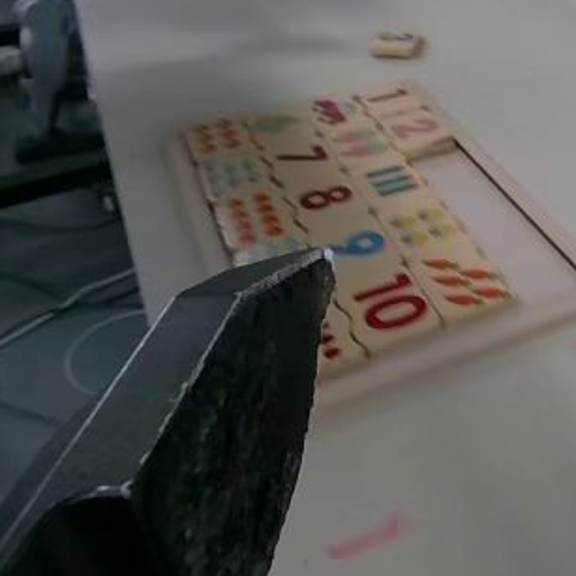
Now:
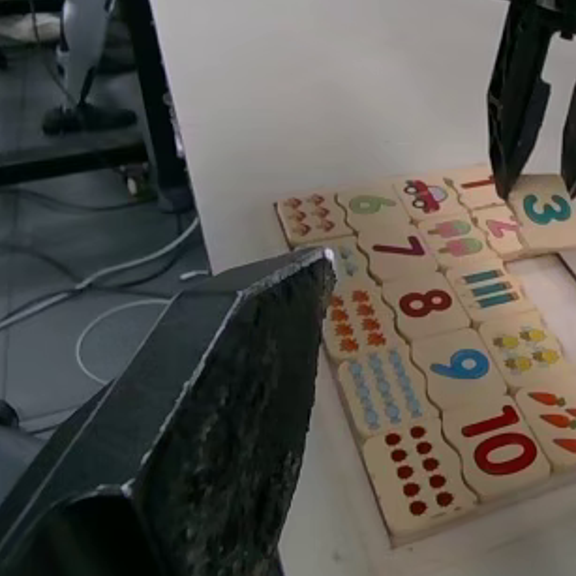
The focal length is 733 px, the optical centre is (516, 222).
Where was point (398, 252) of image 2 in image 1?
[302, 159]
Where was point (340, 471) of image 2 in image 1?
hidden
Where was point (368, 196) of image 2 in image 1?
[275, 116]
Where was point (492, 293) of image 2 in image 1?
[393, 184]
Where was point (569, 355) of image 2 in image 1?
[466, 228]
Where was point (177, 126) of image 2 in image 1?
[90, 78]
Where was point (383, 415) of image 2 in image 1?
hidden
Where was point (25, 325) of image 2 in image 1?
[11, 347]
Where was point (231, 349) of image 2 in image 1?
on the gripper
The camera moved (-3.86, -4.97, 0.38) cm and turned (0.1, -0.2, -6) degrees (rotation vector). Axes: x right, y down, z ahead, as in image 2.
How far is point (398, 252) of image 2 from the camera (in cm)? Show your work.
Match in image 1: (302, 159)
Lens distortion: small
Without the rotation = (302, 159) rotated by (-0.1, 0.2, 6) degrees = (312, 138)
Shift in y = 138 - 252 = -114 px
Pixels from centre = 138 - 222 = -84 px
Depth = (focal length · move down - pixels from centre · move ahead) / shift = (733 · (-4.97) - (-84) · 0.38) / (-114) = (-3643.01 - (-31.92)) / (-114) = -3611.09 / (-114) = 31.7 cm
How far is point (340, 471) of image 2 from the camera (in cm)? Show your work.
Match in image 1: hidden, so can't triangulate
Depth by eye ≈ 23.0 cm
